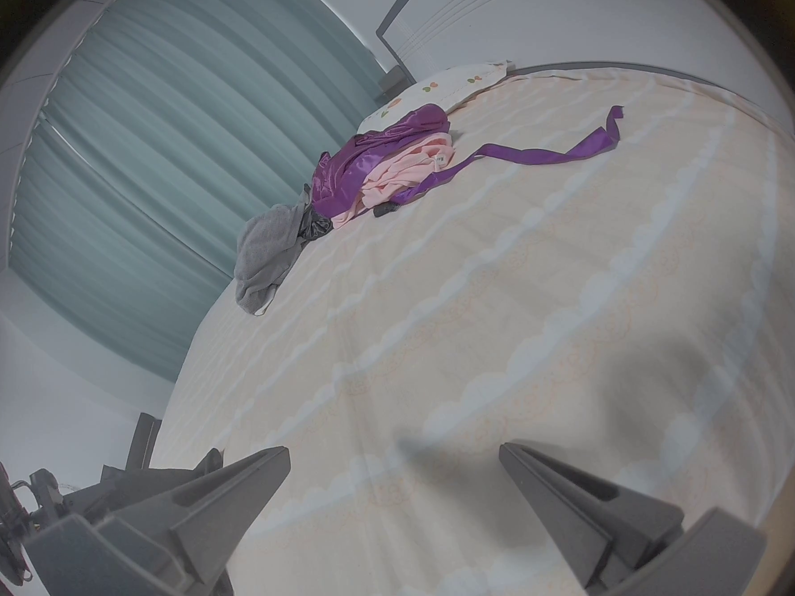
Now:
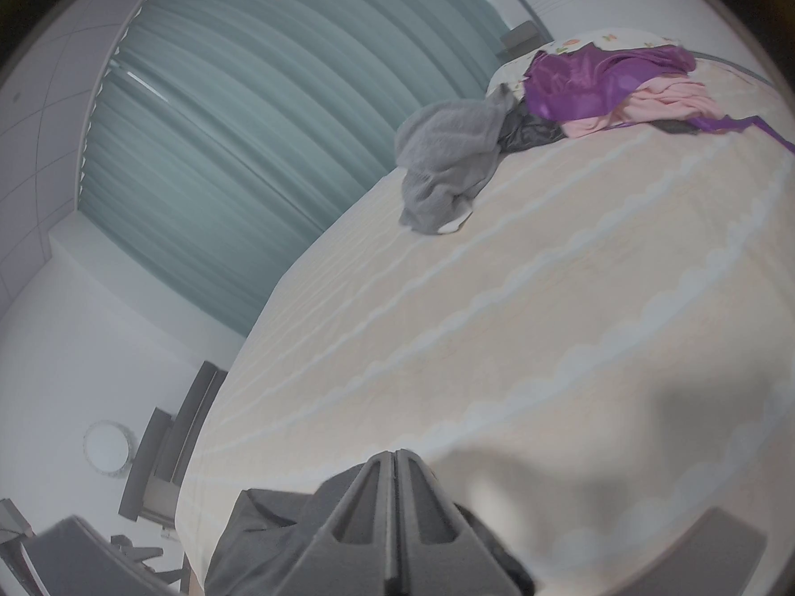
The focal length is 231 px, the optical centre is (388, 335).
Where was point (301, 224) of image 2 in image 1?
[212, 274]
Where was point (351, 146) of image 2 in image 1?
[248, 199]
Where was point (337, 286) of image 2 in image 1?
[220, 346]
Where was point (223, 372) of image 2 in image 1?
[159, 421]
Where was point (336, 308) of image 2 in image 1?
[217, 364]
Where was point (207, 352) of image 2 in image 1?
[143, 403]
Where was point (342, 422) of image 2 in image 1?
[209, 430]
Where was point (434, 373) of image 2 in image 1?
[233, 400]
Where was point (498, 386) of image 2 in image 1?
[242, 403]
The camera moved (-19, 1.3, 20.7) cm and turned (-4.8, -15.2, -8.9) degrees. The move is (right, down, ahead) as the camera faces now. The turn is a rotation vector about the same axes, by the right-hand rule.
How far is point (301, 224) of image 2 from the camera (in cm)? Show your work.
Match in image 1: (212, 274)
Lens distortion: too large to triangulate
Estimated depth ≈ 147.4 cm
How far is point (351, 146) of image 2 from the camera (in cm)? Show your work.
Match in image 1: (248, 199)
Lens distortion: too large to triangulate
Estimated depth ≈ 110.1 cm
